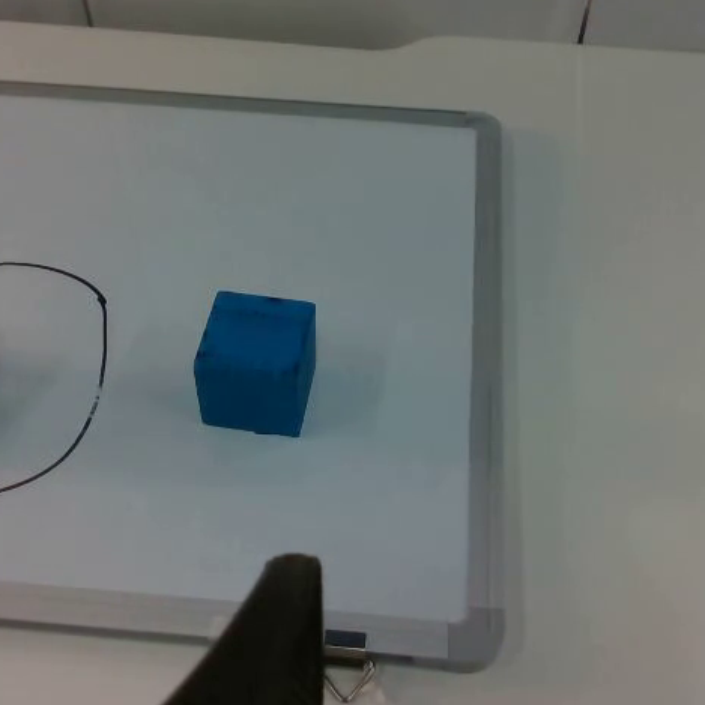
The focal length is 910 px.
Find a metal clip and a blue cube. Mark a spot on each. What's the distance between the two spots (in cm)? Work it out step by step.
Metal clip: pixel (352, 678), depth ≈ 38.1 cm
Blue cube: pixel (256, 366), depth ≈ 41.7 cm
Gap across the image ≈ 13.7 cm
Depth gap = 41.7 − 38.1 = 3.6 cm
Total distance = √(gap across the image² + depth gap²) = √(13.7² + 3.6²) = 14.2 cm
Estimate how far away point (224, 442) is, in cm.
45.1
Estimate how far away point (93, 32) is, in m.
0.702
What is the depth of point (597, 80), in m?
0.659
